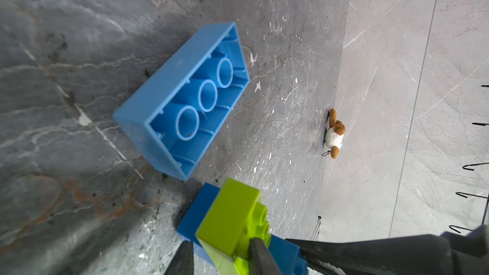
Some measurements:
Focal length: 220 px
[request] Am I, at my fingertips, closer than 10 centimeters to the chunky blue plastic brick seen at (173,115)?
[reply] Yes.
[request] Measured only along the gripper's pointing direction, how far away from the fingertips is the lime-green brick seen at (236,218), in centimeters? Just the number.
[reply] 0.8
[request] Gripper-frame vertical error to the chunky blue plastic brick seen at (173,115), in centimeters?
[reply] up by 5.6
